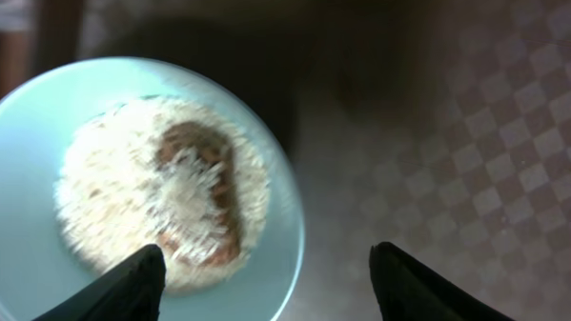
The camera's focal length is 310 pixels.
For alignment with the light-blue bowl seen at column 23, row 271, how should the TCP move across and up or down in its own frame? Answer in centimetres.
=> left by 9.7 cm / down by 2.6 cm
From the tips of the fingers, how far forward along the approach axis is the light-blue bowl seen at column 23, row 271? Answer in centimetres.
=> 1.8 cm
